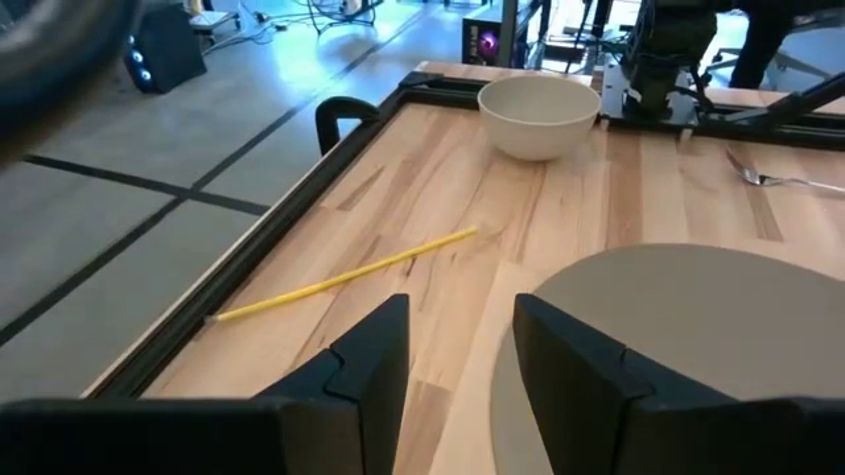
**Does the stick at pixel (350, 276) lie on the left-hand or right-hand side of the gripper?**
Left, I think.

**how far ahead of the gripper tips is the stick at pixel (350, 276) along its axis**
Still 27.8 centimeters.

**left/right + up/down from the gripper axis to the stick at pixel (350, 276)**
You'd move 8.3 centimeters left and 11.6 centimeters down.

